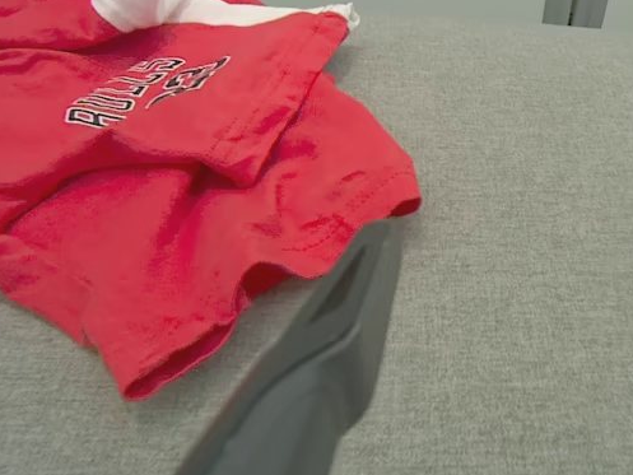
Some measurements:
The distance between the lens and point x=19, y=415 is 21 cm.
The distance between the lens and point x=172, y=36 is 34 cm.
The distance between the lens and point x=9, y=80 is 31 cm.
The distance between the lens and point x=119, y=217 is 24 cm.
The distance between the lens and point x=480, y=386 is 19 cm.
The distance between the lens and point x=488, y=445 is 18 cm.
The camera is separated from point x=617, y=127 by 29 cm.
